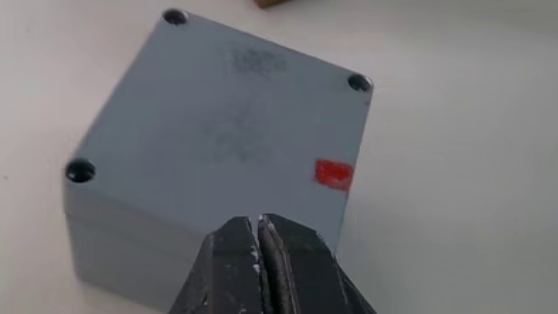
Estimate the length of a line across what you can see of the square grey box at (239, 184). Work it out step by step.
Actual span: about 6.4 cm
Edge pixels: (88, 130), (342, 221)
Span in pixels = sqrt((342 - 88)^2 + (221 - 130)^2) = 270 px
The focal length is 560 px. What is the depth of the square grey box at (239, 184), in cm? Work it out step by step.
Distance from the camera = focal length * actual span / span in pixels = 560 * 6.4 / 270 = 13.3 cm
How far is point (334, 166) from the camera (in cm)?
13.9
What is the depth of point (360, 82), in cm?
16.1
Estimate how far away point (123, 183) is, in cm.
12.7
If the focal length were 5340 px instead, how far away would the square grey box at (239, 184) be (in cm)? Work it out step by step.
Distance from the camera = focal length * actual span / span in pixels = 5340 * 6.4 / 270 = 126.6 cm
